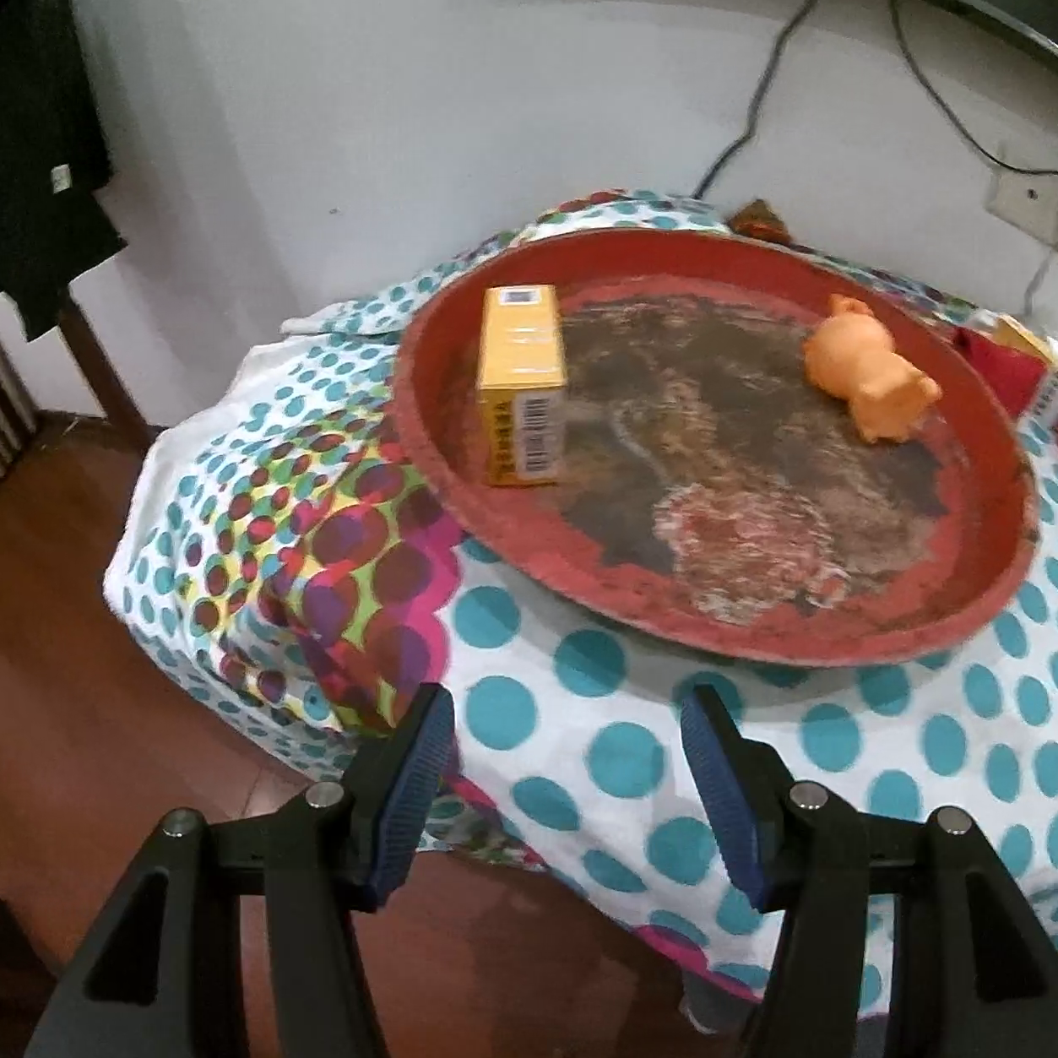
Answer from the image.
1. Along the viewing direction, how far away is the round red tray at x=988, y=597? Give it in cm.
Estimated at 13.5 centimetres.
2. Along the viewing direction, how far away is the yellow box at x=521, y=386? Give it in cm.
Estimated at 17.3 centimetres.
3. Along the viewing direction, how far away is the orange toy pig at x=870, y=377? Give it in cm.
Estimated at 21.0 centimetres.
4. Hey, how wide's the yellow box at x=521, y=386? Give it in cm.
I'd estimate 3.2 centimetres.
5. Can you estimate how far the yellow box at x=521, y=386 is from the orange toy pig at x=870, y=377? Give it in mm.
I get 170 millimetres.
